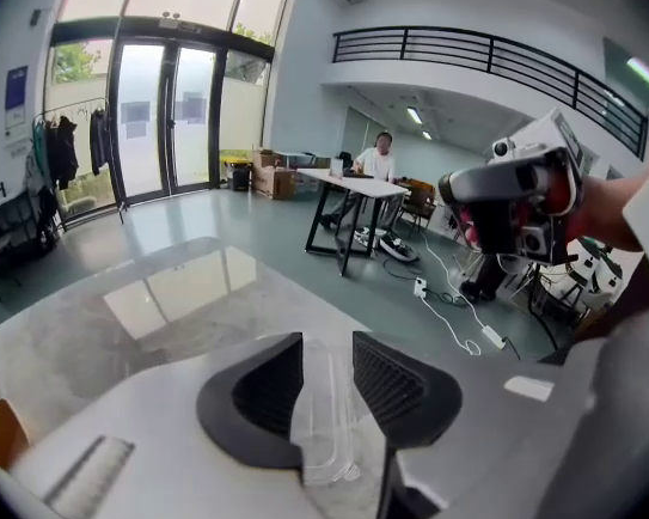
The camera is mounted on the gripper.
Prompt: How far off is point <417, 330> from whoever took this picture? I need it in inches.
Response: 44.8 inches.

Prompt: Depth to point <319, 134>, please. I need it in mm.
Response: 3582 millimetres.

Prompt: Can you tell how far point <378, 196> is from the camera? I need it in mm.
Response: 1000 millimetres.

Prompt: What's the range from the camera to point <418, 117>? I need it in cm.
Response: 334.3 centimetres.

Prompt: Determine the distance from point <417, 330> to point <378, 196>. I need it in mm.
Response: 942 millimetres.

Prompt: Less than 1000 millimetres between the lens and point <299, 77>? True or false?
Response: False.

